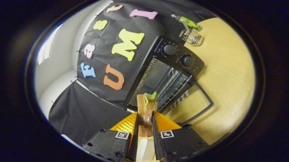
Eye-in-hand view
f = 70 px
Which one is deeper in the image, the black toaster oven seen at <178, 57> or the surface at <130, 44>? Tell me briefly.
The farther one is the surface at <130, 44>.
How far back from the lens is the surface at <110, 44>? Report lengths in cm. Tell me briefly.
That's 65.6 centimetres.
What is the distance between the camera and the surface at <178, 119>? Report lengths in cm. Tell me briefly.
Roughly 20.4 centimetres.
